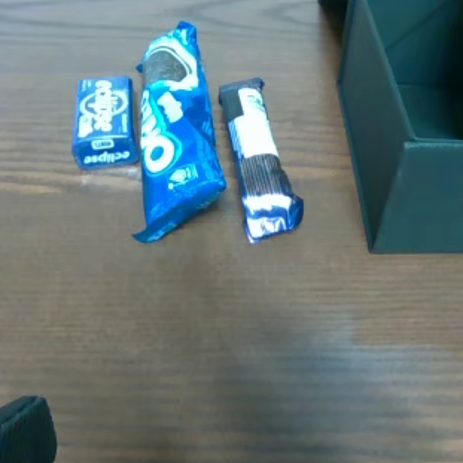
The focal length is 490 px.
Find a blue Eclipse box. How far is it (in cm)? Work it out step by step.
Position in the image: (104, 134)
Opposite edges: (75, 125), (133, 120)
Size in pixels = sqrt((133 - 75)**2 + (125 - 120)**2) = 58 px
Actual size ~ 3.7 cm
Distance from the camera = focal length * actual size / size in pixels = 490 * 3.7 / 58 = 31.3 cm
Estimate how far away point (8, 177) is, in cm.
31.1
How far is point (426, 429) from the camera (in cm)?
21.7
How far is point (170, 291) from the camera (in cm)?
26.0
